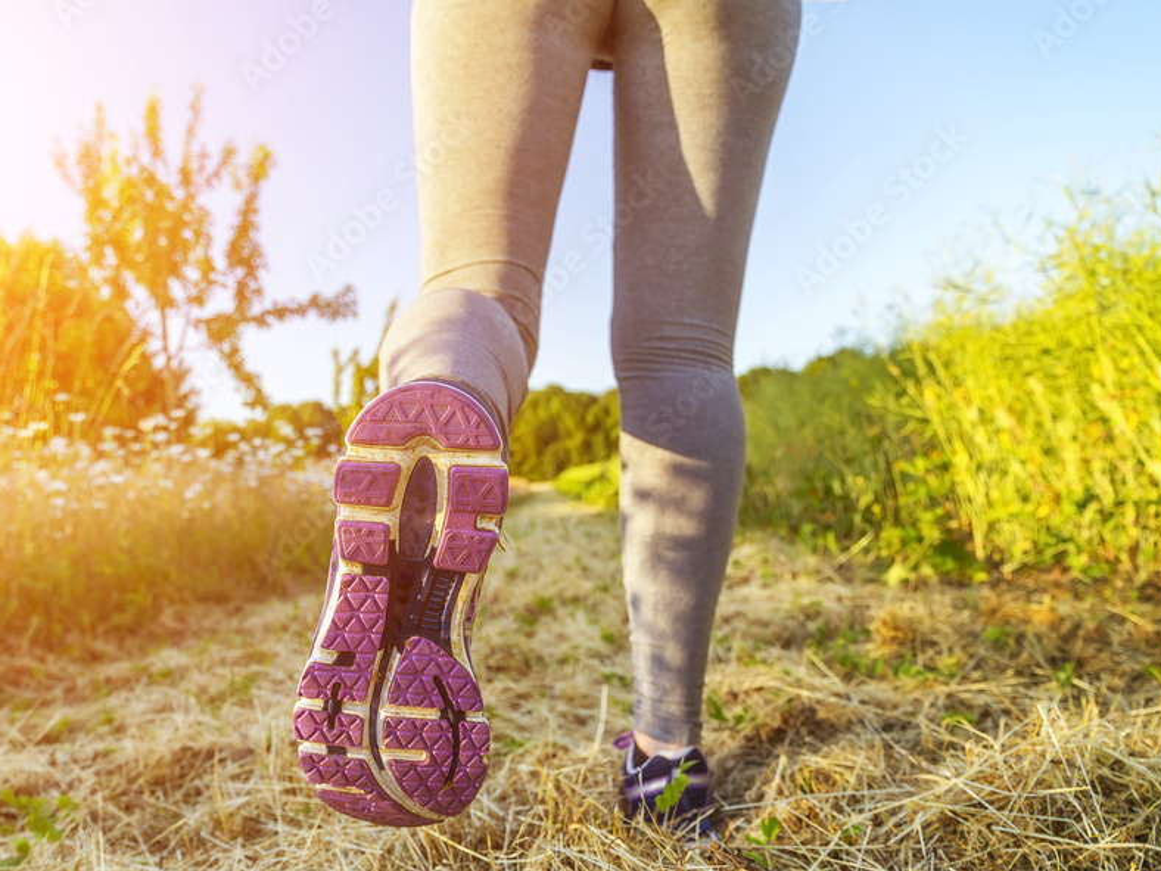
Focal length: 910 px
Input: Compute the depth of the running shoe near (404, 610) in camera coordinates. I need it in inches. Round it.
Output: 21 in
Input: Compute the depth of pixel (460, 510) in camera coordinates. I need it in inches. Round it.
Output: 21 in
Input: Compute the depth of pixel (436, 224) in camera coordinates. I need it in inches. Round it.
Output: 24 in
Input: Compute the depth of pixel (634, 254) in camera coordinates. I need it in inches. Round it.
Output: 25 in
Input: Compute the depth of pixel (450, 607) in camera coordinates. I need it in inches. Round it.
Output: 21 in
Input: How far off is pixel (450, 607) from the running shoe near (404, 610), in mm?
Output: 28 mm
